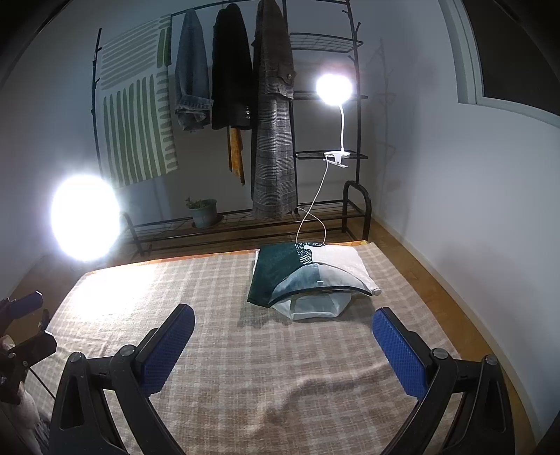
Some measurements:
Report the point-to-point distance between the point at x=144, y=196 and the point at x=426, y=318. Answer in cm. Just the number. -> 183.1
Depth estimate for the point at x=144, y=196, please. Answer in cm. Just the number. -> 142.9
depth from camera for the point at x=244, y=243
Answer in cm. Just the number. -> 131.2
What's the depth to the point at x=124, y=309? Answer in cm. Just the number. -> 44.7
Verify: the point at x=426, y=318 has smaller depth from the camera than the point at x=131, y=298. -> yep
